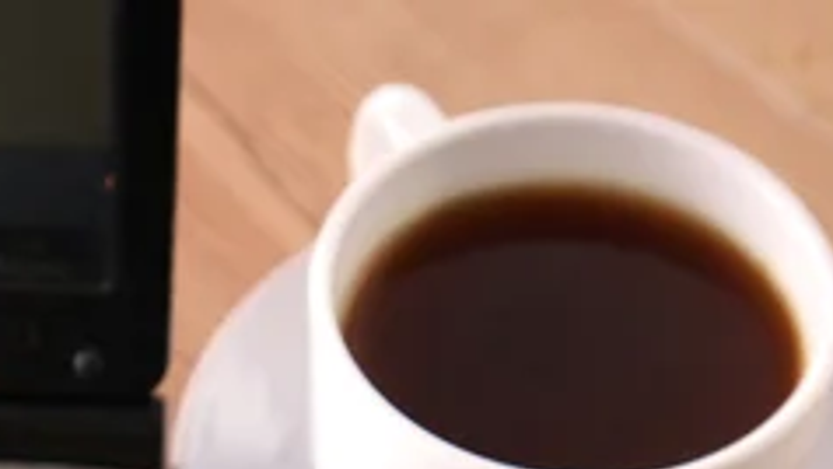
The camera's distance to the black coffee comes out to 60.0 centimeters.
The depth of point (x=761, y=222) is 58.4 centimeters.
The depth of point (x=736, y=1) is 69.3 centimeters.
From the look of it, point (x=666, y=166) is 59.1 centimeters from the camera.
